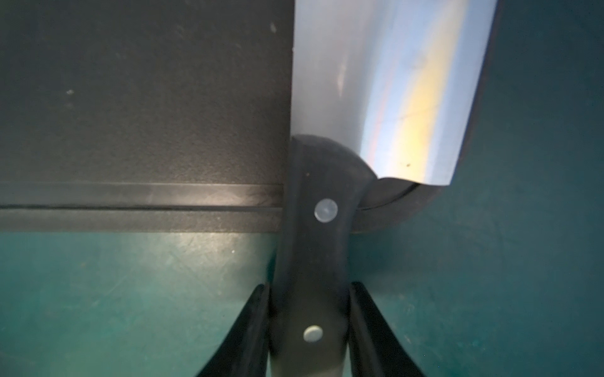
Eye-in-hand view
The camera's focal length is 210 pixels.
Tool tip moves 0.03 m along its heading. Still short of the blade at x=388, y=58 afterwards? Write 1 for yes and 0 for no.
0
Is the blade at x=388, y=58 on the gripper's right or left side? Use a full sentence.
Horizontally, the blade at x=388, y=58 is offset from the gripper to the right.
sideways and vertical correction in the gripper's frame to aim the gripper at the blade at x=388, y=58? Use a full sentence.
In the end effector's frame, pointing the fingers straight at the blade at x=388, y=58 calls for a shift of 0.023 m to the right and 0.091 m up.
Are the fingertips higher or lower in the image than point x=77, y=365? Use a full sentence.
In the image, the fingertips appear higher than point x=77, y=365.
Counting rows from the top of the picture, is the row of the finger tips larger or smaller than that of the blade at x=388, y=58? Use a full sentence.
The row number is larger for the finger tips.
